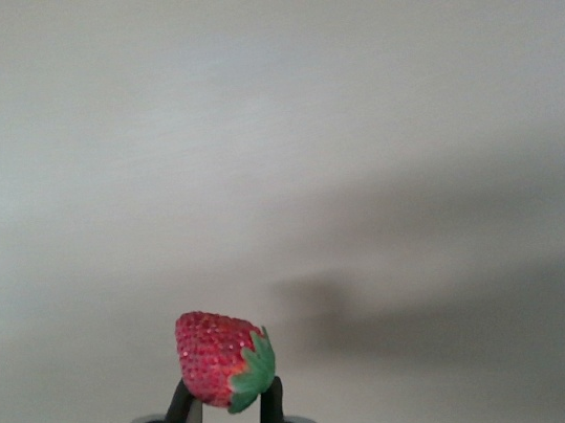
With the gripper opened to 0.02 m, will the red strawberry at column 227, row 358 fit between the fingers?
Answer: Nope.
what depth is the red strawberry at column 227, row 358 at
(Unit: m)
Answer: 0.140 m.
